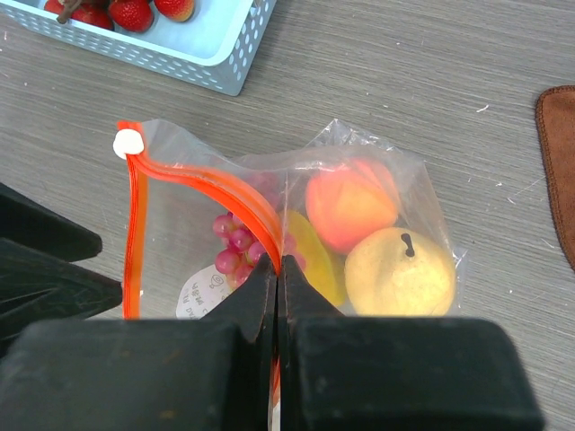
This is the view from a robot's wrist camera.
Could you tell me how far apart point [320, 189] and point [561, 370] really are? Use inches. 10.3 inches.
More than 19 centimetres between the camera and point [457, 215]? Yep.
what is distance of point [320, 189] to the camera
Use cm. 29.0 centimetres.
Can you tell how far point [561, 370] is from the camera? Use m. 0.301 metres.
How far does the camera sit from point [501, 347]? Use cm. 3.3 centimetres.
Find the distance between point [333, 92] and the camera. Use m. 0.348 metres.
